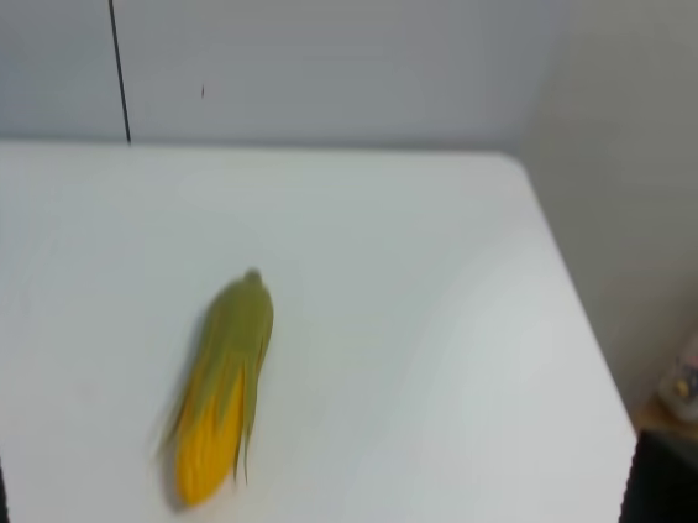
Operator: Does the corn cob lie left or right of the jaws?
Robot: left
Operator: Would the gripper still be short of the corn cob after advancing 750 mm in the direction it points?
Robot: no
